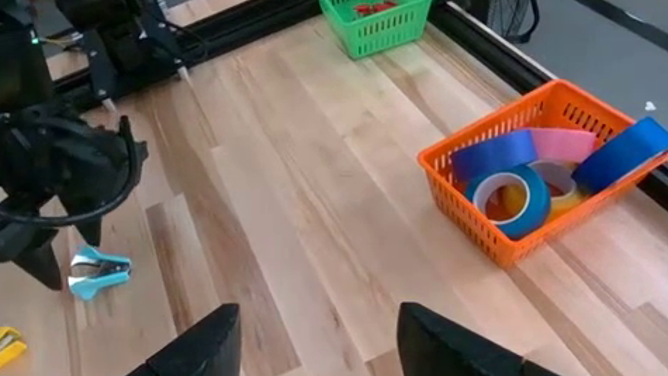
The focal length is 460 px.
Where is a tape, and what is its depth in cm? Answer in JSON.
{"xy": [644, 141], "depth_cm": 30.7}
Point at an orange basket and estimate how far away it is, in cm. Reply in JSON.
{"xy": [560, 106], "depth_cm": 39.5}
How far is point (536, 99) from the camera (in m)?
0.39
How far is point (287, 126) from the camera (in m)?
0.51
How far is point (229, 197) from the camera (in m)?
0.47
